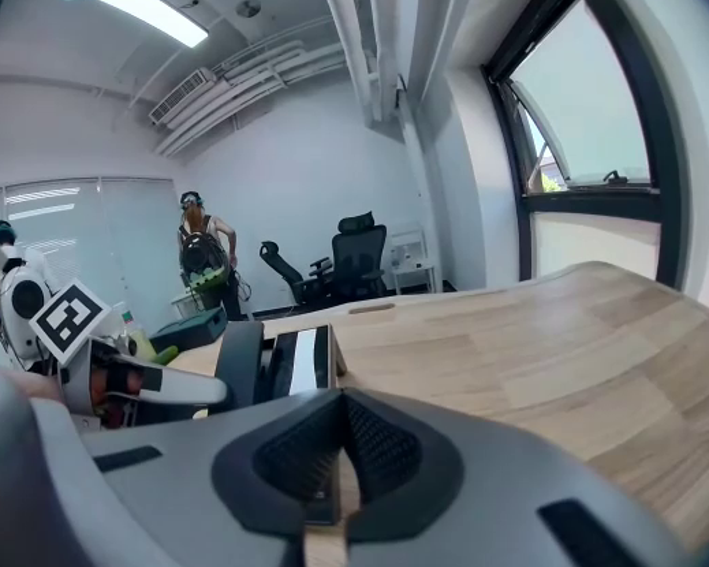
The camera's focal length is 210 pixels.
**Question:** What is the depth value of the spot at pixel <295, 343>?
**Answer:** Somewhere near 0.7 feet.

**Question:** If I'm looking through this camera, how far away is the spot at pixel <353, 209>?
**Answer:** 7.2 feet from the camera.

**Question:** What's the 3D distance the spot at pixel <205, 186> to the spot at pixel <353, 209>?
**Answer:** About 6.9 feet apart.

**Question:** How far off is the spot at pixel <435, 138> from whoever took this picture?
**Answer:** Roughly 5.0 feet from the viewpoint.

